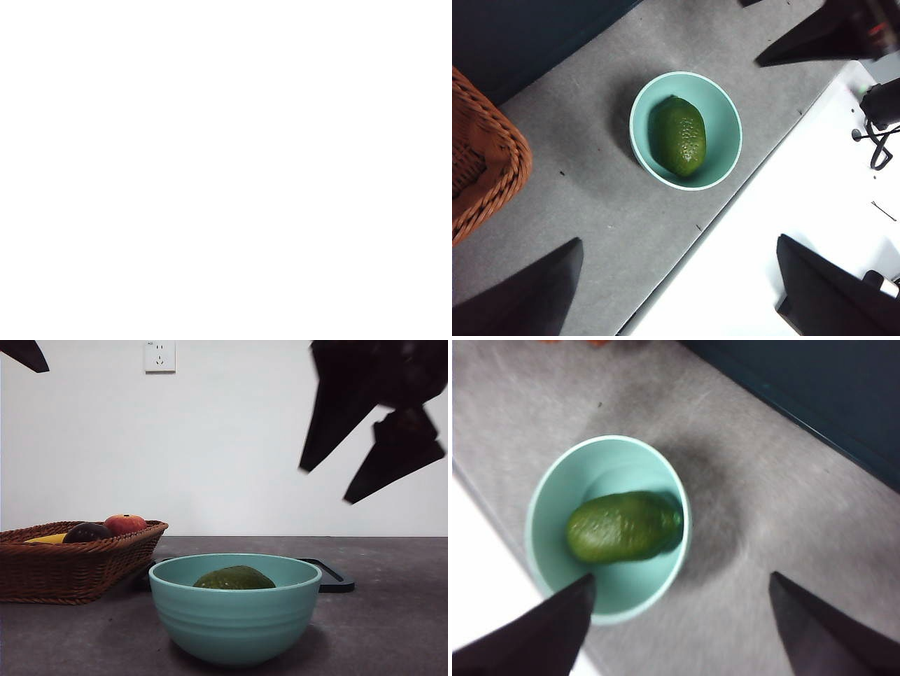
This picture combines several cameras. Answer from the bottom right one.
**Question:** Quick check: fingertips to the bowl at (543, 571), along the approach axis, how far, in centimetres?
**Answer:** Approx. 7.9 centimetres.

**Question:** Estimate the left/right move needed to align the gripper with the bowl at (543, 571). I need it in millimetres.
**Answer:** 94 millimetres to the left.

